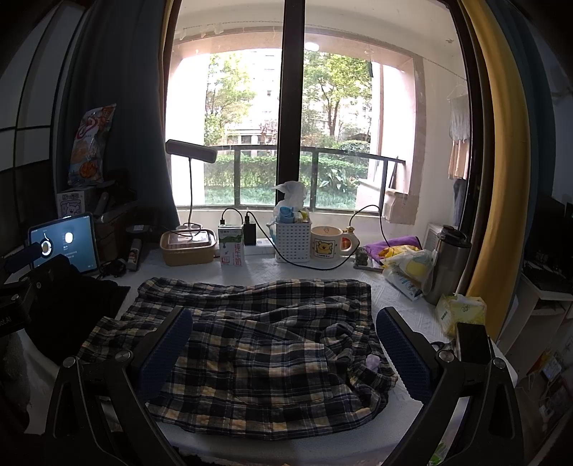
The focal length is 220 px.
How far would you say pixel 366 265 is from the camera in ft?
1.879

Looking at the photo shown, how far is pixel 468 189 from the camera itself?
0.671 meters

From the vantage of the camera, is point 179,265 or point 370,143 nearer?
point 179,265

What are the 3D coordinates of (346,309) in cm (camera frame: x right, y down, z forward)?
(11.1, 11.4, 37.1)

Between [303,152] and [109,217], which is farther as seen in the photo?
[303,152]

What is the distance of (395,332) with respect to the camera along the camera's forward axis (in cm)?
8.6

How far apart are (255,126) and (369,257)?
1.749 meters

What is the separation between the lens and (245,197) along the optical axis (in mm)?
2141

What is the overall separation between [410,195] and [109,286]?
2.397 metres

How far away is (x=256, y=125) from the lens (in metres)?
1.827

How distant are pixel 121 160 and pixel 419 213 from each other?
8.014 feet

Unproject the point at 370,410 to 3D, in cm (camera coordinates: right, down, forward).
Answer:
(9.9, 18.8, 18.5)

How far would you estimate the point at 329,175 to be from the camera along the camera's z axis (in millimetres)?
2081

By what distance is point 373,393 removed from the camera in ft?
0.674

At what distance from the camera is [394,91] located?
1.611 metres

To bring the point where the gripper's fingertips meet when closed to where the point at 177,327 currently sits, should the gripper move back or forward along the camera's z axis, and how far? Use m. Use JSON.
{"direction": "back", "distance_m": 0.041}

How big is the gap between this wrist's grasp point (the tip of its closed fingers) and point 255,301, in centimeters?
31.1

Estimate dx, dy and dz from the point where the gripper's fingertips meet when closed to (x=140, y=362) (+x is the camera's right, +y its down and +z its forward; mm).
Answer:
(-54, 6, -70)

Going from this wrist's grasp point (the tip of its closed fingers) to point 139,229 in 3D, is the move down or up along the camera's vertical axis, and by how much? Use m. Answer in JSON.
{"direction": "up", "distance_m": 0.084}

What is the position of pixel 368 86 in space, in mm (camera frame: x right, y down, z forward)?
(851, -1601, 1668)

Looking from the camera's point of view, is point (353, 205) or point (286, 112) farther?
point (353, 205)

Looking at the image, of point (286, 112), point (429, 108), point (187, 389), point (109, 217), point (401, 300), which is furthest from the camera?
point (429, 108)

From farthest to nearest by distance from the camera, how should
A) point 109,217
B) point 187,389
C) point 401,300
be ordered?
1. point 109,217
2. point 401,300
3. point 187,389

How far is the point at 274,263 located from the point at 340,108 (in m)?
1.916

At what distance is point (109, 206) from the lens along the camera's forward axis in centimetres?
53.1

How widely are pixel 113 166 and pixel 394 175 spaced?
95.08 inches

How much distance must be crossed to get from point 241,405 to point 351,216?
2156 millimetres
